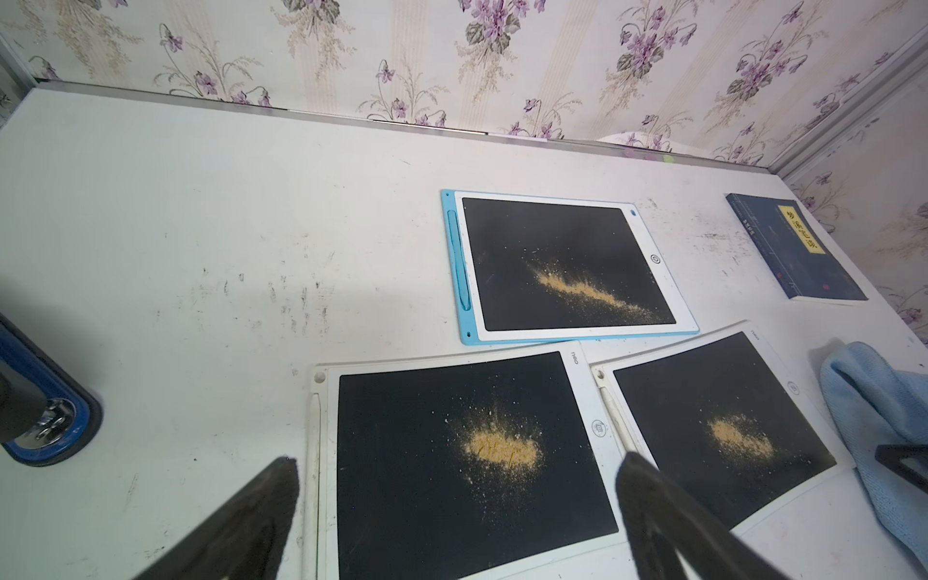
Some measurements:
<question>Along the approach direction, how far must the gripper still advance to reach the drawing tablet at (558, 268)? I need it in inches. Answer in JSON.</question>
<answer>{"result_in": 11.0}</answer>
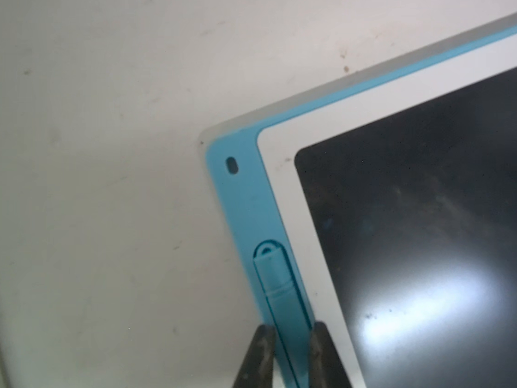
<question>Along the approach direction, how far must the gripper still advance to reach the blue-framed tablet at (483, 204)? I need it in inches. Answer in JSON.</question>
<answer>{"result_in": 0.7}</answer>
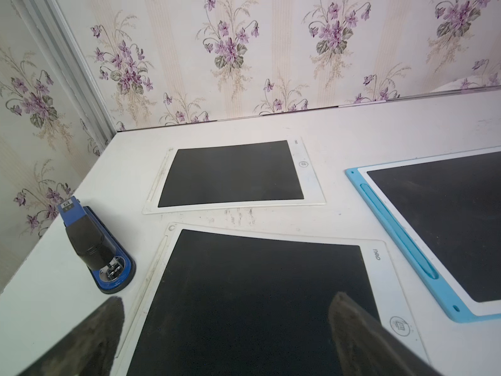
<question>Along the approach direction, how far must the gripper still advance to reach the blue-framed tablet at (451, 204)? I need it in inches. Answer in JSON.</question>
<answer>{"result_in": 5.7}</answer>
